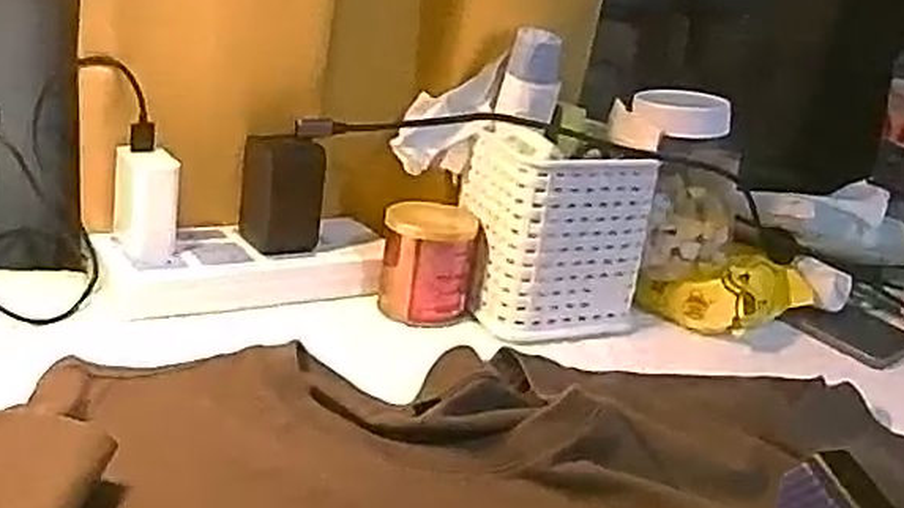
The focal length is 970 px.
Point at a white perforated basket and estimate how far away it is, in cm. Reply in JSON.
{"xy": [559, 221], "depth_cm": 53.8}
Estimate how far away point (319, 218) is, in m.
0.63
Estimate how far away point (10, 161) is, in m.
0.55
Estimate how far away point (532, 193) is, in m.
0.53
